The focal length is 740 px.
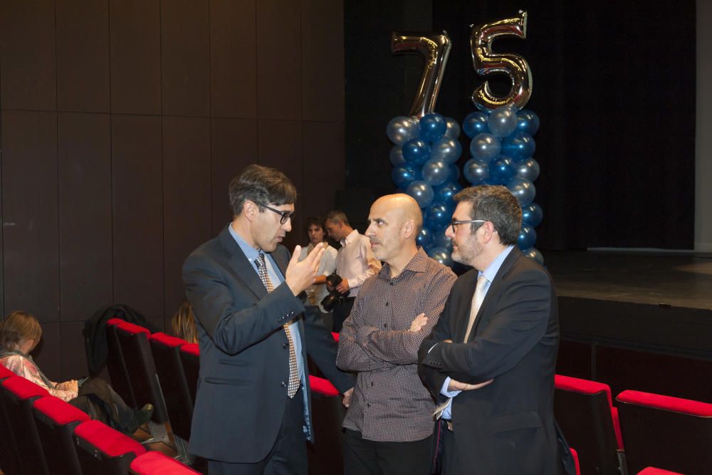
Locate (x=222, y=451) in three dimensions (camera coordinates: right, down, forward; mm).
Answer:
(-388, 621, 2164)

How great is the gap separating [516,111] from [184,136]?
10.2 feet

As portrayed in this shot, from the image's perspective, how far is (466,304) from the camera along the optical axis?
2211 mm

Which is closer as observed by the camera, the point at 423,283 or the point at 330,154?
the point at 423,283

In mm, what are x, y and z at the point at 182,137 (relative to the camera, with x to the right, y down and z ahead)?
(-1642, -951, 7055)

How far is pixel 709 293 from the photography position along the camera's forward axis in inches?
189

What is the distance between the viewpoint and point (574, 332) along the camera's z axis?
467 cm

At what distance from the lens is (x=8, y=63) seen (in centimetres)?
633

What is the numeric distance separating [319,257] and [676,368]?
8.44ft

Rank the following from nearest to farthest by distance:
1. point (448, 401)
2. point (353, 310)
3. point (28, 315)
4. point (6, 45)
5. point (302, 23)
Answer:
point (448, 401) < point (353, 310) < point (28, 315) < point (6, 45) < point (302, 23)

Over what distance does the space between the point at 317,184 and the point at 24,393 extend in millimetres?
5344

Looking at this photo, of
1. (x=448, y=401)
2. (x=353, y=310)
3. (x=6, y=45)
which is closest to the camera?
(x=448, y=401)

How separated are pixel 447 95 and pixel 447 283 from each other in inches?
275

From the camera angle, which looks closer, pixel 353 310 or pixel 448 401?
pixel 448 401

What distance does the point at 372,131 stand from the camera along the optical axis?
308 inches

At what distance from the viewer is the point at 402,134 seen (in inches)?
271

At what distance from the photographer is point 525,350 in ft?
6.59

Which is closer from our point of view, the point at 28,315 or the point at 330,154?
the point at 28,315

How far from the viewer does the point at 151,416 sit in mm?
4160

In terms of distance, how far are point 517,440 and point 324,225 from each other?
4.57 m

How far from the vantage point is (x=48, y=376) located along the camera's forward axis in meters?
6.46

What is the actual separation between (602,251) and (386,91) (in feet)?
13.0

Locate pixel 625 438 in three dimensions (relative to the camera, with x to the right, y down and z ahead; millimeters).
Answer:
(909, 678, 2514)
